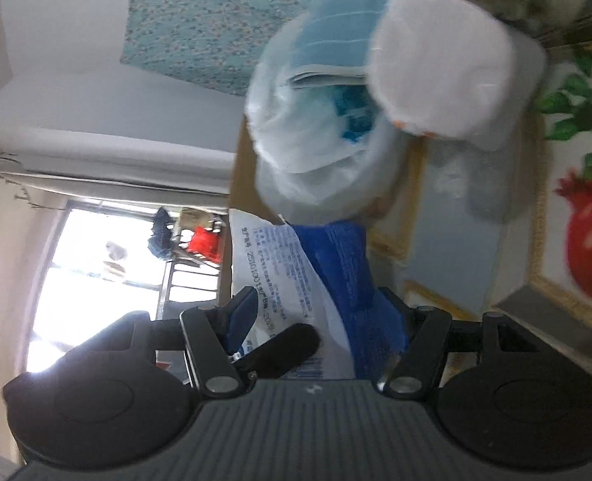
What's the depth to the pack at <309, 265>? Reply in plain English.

Looking through the camera, the pack at <309, 265> is about 0.140 meters away.

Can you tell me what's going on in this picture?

A black gripper is around a packet with printed text, with plastic-wrapped bundles on a surface beyond it and a bright window to the left.

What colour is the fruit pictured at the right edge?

Red

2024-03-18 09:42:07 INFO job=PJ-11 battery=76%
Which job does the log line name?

PJ-11

